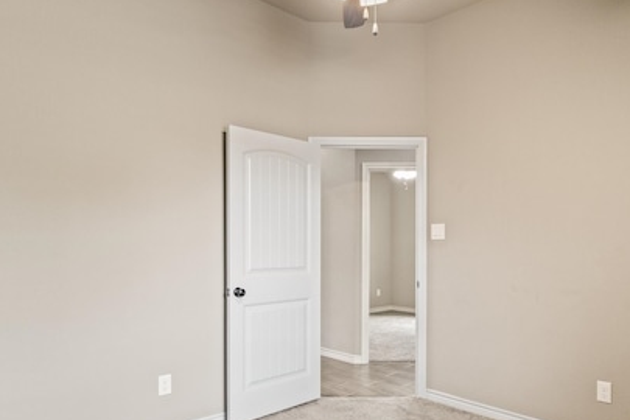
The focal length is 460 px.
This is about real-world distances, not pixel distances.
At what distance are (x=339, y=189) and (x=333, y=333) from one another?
5.28ft

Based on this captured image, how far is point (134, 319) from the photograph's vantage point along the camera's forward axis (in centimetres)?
291

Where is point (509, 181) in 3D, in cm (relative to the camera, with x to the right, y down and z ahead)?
(140, -20, 317)

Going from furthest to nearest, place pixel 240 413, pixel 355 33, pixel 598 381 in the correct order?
pixel 355 33
pixel 240 413
pixel 598 381

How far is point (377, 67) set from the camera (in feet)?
12.6

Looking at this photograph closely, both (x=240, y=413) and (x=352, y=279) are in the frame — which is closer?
(x=240, y=413)

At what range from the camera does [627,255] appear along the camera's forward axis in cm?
251

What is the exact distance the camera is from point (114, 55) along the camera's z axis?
297cm

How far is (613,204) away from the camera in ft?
8.53

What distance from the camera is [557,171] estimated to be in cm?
289

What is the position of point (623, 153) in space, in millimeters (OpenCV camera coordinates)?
(1840, -341, 2581)

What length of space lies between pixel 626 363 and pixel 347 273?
2.85 m

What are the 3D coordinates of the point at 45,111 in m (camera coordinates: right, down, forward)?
(-1.41, -0.51, 2.71)

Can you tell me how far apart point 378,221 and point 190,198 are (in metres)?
5.86

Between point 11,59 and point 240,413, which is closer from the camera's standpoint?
point 11,59

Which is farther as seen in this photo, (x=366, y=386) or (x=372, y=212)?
(x=372, y=212)

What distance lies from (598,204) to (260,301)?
2360 mm

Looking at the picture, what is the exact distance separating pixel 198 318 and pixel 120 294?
530mm

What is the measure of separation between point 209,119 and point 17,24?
109 cm

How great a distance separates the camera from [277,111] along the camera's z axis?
3.69m

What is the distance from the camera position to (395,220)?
883 centimetres

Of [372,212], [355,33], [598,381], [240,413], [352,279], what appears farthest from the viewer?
[372,212]

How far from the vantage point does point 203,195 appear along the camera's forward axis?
129 inches
